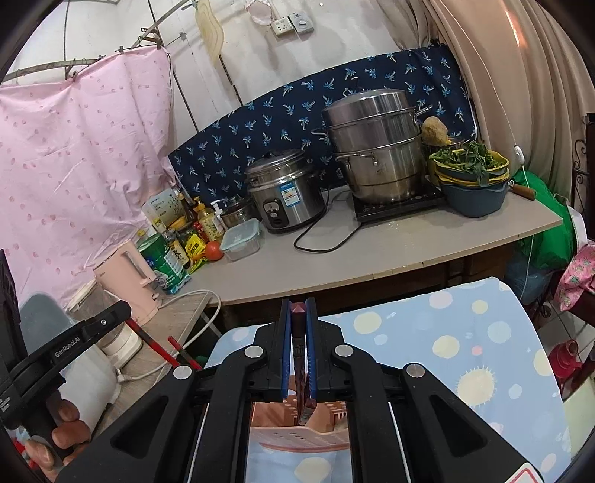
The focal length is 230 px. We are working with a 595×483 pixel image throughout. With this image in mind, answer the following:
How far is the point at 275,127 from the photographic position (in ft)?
2.915

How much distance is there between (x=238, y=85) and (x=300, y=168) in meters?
0.619

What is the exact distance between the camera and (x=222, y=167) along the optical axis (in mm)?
1036

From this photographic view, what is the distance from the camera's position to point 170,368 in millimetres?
418

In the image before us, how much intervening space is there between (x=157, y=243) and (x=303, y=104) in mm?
780

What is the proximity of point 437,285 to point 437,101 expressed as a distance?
2.341ft

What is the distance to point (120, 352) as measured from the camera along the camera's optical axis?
450 millimetres

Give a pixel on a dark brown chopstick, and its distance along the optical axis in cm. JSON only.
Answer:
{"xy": [299, 357], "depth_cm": 11.9}

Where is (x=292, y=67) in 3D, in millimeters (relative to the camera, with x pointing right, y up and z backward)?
(-33, 841, -815)

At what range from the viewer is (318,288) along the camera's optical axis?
1.730 feet

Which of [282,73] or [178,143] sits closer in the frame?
[282,73]

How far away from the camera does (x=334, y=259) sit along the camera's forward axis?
0.585 metres

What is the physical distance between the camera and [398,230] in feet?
1.920

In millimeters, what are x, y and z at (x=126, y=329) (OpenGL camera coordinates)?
(-505, -235, -504)

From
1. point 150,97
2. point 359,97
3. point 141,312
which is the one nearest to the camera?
point 359,97

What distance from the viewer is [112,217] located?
0.688 metres

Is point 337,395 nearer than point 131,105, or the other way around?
point 337,395

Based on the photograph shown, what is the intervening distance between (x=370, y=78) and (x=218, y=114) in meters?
0.748
